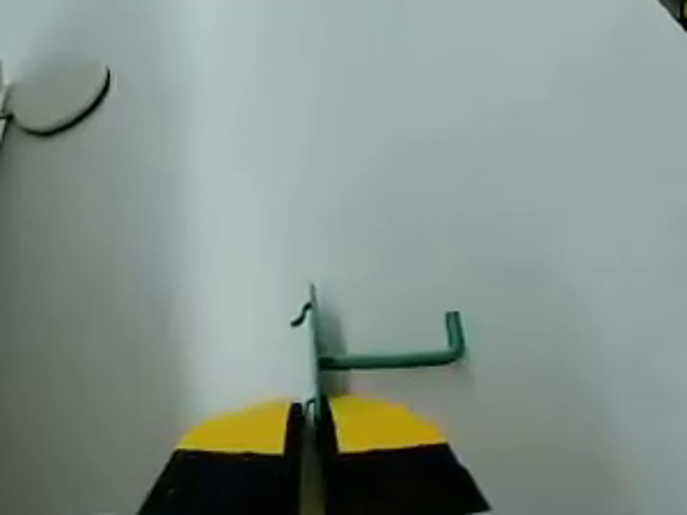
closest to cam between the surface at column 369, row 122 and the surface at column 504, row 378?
The surface at column 504, row 378.

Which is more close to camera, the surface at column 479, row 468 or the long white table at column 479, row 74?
The surface at column 479, row 468.

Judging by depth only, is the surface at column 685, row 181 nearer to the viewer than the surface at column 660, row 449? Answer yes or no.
No.

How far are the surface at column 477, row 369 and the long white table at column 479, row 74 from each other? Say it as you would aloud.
One hundred seventeen millimetres.

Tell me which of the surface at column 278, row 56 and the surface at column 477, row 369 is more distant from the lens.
The surface at column 278, row 56.

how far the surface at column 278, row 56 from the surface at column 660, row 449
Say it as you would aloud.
Two hundred six millimetres.

